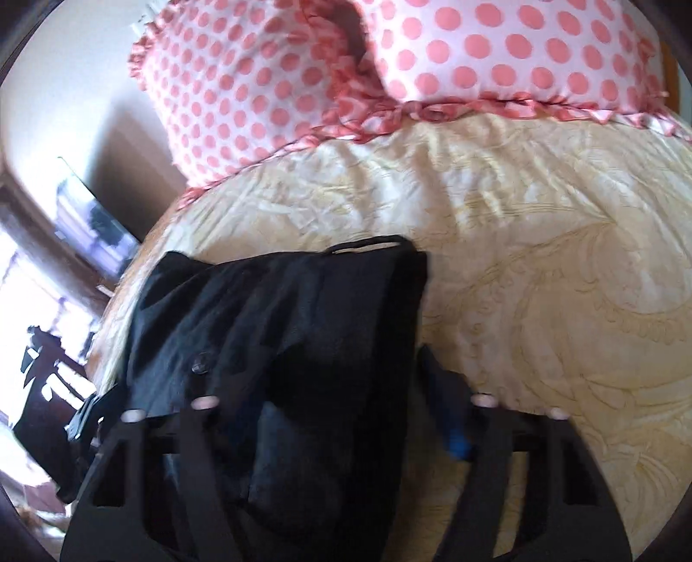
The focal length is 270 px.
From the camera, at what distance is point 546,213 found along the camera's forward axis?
5.04 inches

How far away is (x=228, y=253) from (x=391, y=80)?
28.3cm

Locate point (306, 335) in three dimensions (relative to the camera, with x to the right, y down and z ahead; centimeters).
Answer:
(-1.6, 2.2, 10.9)

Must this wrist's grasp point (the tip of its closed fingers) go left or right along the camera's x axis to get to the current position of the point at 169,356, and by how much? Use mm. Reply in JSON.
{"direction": "left", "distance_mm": 144}

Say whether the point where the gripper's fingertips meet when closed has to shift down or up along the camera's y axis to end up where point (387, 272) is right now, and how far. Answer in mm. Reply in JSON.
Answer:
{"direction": "up", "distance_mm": 40}

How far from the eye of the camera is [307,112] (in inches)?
12.23

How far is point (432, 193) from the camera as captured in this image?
0.181 m

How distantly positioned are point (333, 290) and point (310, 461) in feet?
0.231

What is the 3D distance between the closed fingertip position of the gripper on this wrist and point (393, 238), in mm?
84

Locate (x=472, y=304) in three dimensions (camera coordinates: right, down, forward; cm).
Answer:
(6.4, 1.2, 12.2)

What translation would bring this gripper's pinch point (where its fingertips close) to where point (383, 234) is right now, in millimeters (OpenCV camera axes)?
(25, -68, 51)

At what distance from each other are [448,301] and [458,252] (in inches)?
1.27

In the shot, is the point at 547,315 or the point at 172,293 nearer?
the point at 547,315

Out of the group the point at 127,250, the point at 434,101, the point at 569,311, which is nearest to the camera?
the point at 569,311

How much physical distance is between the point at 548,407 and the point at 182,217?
60.1 cm

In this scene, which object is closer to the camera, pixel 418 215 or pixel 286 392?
pixel 286 392

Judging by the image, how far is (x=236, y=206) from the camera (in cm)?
33.4

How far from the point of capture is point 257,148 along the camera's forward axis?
36.9cm

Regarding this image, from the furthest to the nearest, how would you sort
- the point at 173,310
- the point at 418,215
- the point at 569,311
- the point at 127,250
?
the point at 127,250
the point at 173,310
the point at 418,215
the point at 569,311

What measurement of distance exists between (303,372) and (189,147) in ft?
1.649

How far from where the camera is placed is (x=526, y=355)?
97mm

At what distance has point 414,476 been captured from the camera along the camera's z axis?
3.49 inches

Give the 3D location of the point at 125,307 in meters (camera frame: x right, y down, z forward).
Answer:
(-0.417, 0.049, 0.381)

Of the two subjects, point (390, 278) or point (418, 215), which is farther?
point (418, 215)

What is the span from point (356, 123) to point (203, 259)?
24.5 cm

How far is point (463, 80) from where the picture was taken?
0.667 feet

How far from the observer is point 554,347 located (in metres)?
0.092
